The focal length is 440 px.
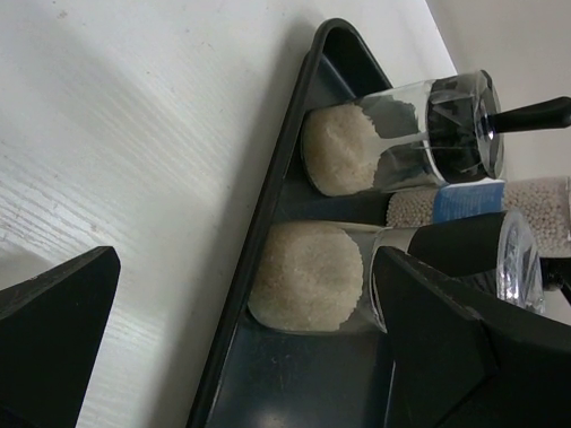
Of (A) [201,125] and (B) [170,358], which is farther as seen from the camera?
(A) [201,125]

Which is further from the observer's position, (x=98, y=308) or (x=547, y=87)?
(x=547, y=87)

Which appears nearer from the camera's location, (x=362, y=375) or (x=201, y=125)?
(x=201, y=125)

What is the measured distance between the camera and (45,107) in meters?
0.16

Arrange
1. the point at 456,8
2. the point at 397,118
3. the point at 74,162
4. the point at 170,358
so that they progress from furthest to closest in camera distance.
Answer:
the point at 456,8 → the point at 397,118 → the point at 170,358 → the point at 74,162

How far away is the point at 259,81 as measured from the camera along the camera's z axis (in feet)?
0.87

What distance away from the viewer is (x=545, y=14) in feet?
1.73

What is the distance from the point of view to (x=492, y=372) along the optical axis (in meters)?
0.07

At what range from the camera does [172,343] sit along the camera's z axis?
202 millimetres

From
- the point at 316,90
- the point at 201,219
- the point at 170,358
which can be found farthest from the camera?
the point at 316,90

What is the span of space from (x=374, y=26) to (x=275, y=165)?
224 millimetres

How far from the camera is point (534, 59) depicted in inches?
22.86

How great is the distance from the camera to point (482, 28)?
567mm

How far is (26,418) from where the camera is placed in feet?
0.31

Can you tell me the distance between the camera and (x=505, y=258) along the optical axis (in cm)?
16.4

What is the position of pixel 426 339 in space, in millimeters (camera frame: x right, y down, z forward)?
(33, 29, 104)

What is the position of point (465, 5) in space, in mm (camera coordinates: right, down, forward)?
(220, -257, 547)

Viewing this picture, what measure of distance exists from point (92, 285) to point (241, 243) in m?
0.12

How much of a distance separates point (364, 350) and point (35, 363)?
0.924 feet

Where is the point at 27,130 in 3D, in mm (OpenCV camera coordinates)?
(-96, -31, 156)

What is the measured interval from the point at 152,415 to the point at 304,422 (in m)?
0.12

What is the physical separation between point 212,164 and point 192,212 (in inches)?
1.16

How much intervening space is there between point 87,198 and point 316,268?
11.1cm
